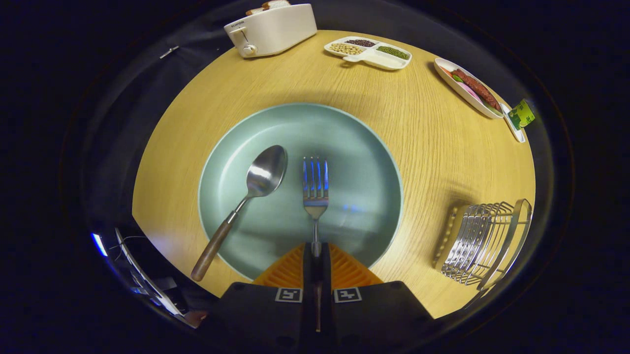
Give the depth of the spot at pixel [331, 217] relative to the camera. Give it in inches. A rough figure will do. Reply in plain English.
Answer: The spot at pixel [331, 217] is at a depth of 6 inches.
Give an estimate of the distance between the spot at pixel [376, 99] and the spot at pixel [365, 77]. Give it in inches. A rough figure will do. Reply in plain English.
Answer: The straight-line distance between the spot at pixel [376, 99] and the spot at pixel [365, 77] is 2 inches.
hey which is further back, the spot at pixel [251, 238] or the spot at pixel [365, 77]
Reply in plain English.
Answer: Between the spot at pixel [251, 238] and the spot at pixel [365, 77], the one lying at greater depth is the spot at pixel [365, 77].
